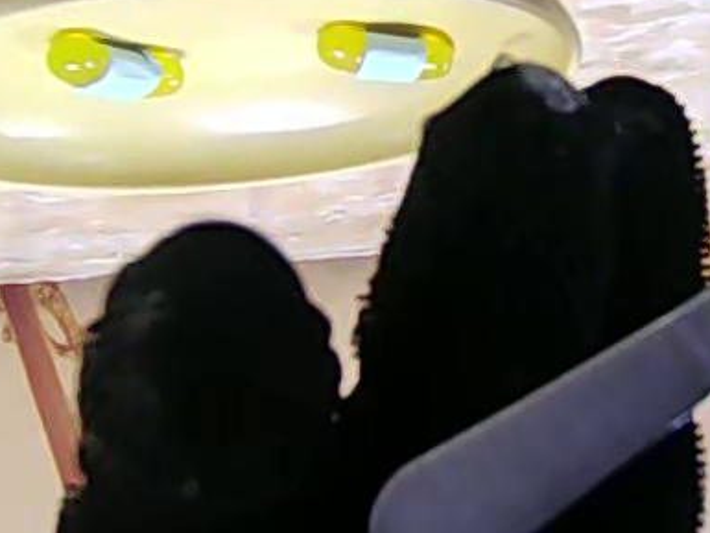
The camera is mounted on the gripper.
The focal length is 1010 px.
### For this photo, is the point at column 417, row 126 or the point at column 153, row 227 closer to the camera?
the point at column 417, row 126

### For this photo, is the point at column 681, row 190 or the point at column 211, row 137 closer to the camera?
the point at column 681, row 190

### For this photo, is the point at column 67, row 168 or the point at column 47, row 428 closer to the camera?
the point at column 67, row 168

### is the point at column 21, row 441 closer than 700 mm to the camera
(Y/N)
Y

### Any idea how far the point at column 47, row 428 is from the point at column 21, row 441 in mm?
~10 mm

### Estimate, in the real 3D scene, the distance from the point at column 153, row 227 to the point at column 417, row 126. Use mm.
~177 mm

